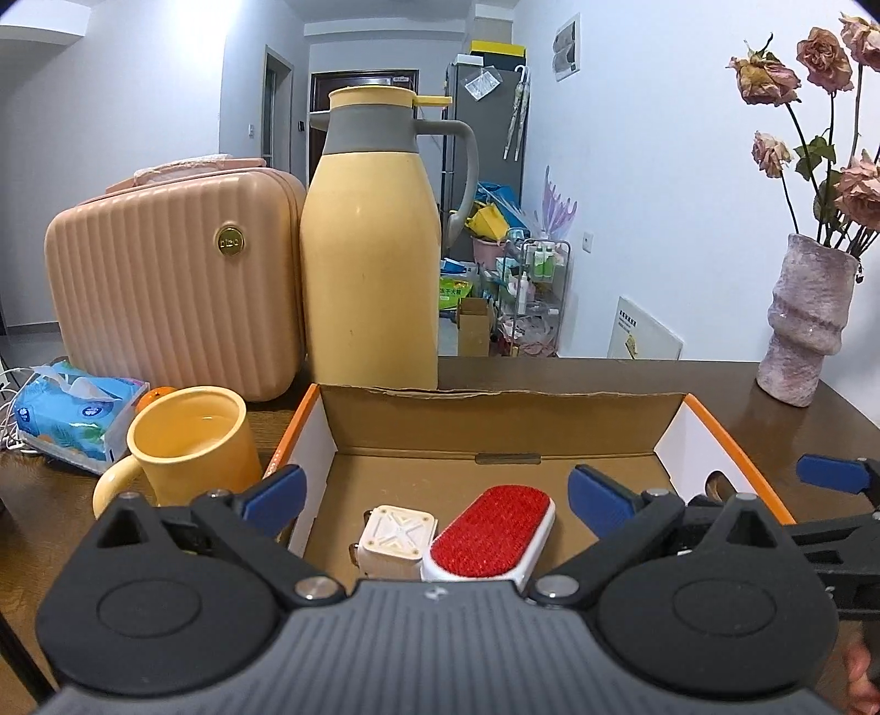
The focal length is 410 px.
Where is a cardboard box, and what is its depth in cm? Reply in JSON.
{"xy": [474, 314], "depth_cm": 210.6}
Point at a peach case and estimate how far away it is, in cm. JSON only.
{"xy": [151, 303], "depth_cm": 32.7}
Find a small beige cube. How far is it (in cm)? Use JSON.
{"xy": [395, 539], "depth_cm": 22.9}
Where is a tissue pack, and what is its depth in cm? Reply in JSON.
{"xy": [96, 413], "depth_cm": 26.9}
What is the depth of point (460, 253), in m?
2.922
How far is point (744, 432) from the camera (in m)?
0.388
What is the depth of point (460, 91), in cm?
236.3
